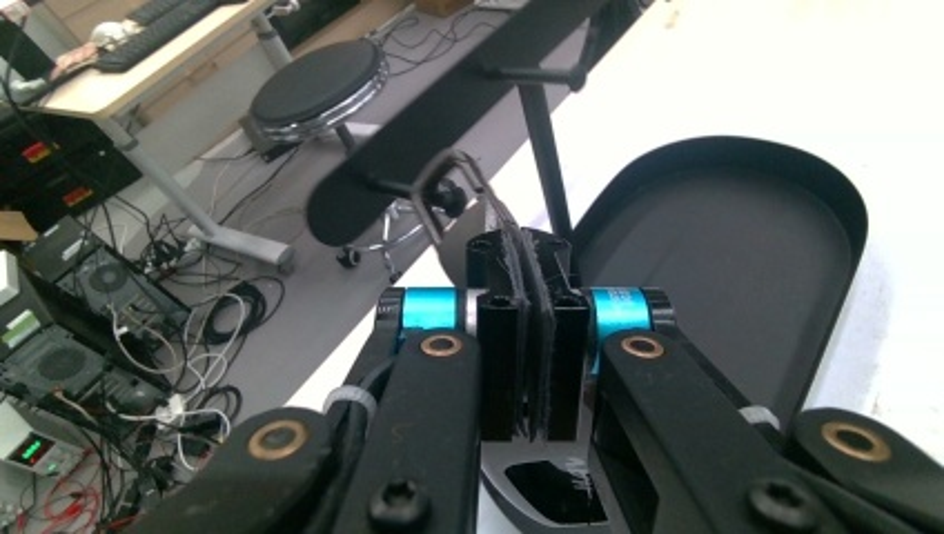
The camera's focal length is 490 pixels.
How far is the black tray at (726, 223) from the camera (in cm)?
30.4
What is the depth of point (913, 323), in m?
0.257
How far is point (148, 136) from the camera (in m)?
1.394
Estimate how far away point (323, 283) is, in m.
1.375
